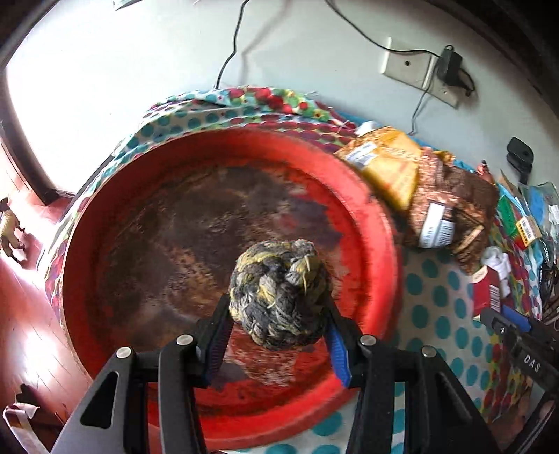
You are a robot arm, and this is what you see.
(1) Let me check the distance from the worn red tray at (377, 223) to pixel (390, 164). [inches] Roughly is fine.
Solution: Close to 4 inches.
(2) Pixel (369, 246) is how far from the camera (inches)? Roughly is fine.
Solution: Looks like 8 inches.
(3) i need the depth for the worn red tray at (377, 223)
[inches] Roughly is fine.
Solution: It's 7 inches away.
